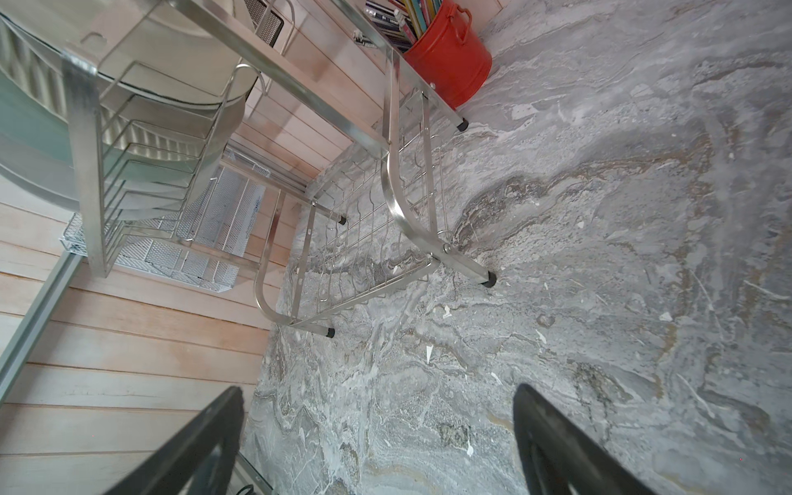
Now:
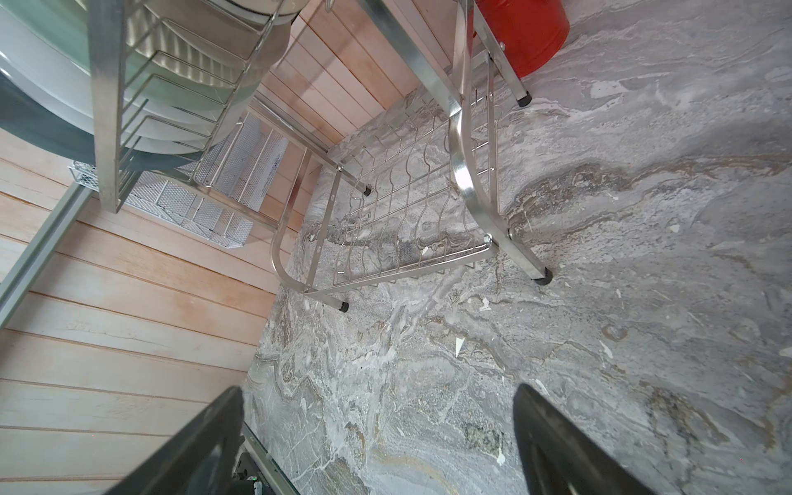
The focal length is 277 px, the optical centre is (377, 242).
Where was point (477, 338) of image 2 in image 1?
[443, 343]
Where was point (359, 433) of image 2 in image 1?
[352, 451]
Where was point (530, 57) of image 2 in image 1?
[461, 90]
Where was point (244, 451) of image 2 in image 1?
on the gripper
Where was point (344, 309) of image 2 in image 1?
[331, 335]
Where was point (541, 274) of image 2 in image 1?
[485, 278]
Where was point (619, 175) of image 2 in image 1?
[538, 184]
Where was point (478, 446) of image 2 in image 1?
[451, 442]
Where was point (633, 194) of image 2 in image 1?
[549, 199]
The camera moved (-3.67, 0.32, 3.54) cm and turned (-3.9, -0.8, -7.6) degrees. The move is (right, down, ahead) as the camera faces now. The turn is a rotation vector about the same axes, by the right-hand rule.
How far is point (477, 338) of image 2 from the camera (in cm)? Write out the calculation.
In image 1: (443, 343)
Lens distortion: small
With the camera's turn undone = (443, 343) rotated by (3.9, 0.8, 7.6) degrees = (433, 330)
Disparity in x = 433 - 477 = -44 px
Pixels from centre = 433 - 377 = 56 px
Depth = (focal length * move right - pixels from centre * move ahead) / disparity = (277 * (-3.67) - 56 * 3.54) / (-44) = (-1016.59 - 198.24) / (-44) = -1214.83 / (-44) = 27.6 cm
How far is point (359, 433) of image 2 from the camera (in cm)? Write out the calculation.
In image 1: (352, 451)
Lens distortion: small, but non-square pixels can throw off triangulation
Depth by eye ~ 34.5 cm
